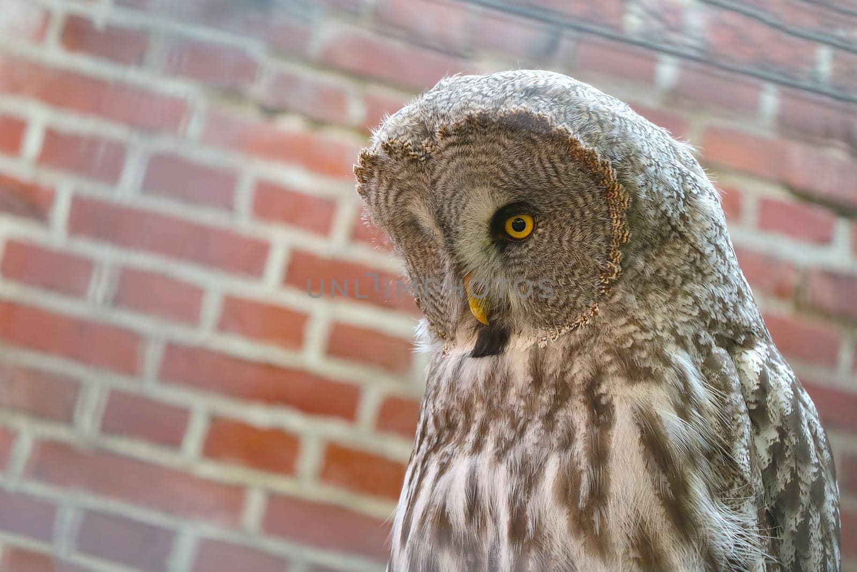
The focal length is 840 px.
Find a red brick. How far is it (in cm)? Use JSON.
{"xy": [135, 483], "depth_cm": 84.4}
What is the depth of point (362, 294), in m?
0.865
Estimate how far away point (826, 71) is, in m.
0.665
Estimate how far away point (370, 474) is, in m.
0.875
